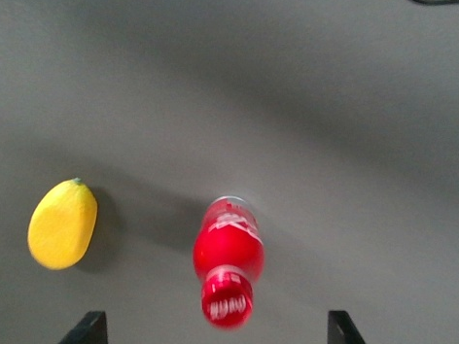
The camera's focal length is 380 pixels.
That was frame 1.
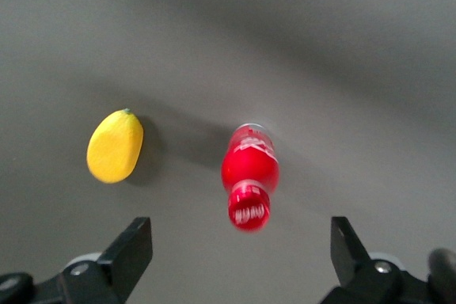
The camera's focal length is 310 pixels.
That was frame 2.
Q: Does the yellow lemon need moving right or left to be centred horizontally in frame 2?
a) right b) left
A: a)
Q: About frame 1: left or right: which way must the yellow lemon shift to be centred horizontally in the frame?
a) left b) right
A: b)
